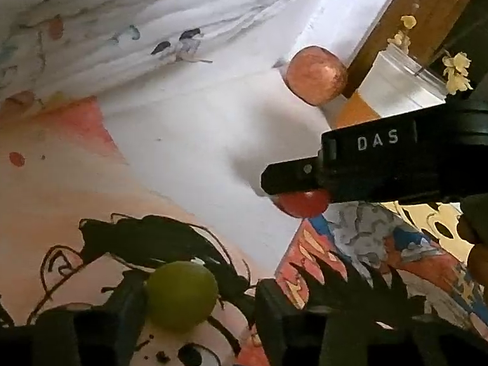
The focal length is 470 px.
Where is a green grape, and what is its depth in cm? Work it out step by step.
Location: (181, 295)
Edges: (181, 261), (184, 333)
Size in the image = √((184 − 181)² + (333 − 261)²) = 72 px
Actual size ≈ 2.7 cm
Depth = focal length × actual size ÷ size in the image = 470 × 2.7 ÷ 72 = 17.6 cm
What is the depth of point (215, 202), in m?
0.254
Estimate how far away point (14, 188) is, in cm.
17.5
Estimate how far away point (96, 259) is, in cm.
17.9
